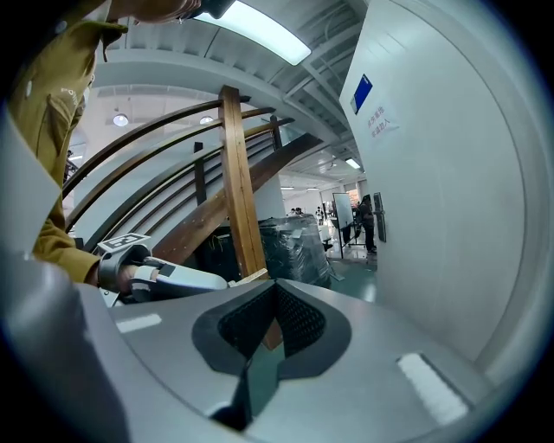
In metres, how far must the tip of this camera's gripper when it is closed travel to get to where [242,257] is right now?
0.77

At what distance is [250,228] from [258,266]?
25.9 cm

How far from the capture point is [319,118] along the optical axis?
1.63 m

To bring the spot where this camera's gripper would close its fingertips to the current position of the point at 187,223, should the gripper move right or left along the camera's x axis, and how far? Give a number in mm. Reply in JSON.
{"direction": "left", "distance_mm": 541}

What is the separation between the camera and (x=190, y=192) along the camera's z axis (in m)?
1.78

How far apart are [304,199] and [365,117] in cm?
443.2

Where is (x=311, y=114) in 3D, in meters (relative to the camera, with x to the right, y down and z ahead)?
(0.434, -1.369, 1.450)

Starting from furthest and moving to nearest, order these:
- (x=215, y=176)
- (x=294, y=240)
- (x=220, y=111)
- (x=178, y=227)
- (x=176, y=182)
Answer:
(x=215, y=176), (x=176, y=182), (x=294, y=240), (x=220, y=111), (x=178, y=227)

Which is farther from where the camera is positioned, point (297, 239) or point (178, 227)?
point (297, 239)

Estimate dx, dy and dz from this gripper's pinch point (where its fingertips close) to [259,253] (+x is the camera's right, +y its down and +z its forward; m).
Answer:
(-0.123, 0.194, 0.755)

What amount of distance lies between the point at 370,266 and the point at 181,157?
3.60 m

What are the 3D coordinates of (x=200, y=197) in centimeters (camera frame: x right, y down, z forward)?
(-119.9, -30.5, 182.4)

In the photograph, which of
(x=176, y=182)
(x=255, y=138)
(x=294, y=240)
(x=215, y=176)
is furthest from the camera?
(x=255, y=138)

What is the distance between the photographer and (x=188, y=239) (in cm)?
68.6

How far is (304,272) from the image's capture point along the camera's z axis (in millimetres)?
1340

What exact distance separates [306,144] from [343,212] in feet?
6.81

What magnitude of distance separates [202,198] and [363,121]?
2.10 m

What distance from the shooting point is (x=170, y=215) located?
61.55 inches

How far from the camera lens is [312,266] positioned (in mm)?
1415

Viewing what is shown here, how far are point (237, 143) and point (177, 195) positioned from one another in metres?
1.47

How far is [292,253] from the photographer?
4.164ft

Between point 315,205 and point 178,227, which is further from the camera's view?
point 315,205

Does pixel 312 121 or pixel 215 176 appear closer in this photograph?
pixel 312 121

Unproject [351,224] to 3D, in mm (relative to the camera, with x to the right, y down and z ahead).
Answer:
(2013, 194, 3364)

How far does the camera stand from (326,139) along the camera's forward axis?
2023mm

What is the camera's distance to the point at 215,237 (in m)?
1.18

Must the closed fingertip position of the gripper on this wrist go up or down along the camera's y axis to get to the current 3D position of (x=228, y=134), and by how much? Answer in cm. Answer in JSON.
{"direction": "up", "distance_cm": 62.9}
